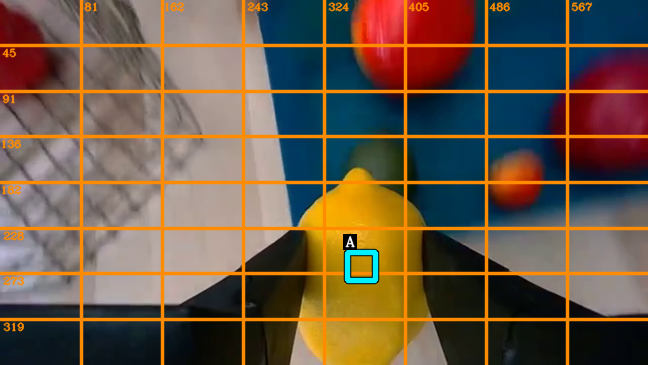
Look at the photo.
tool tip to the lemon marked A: 1.4 centimetres.
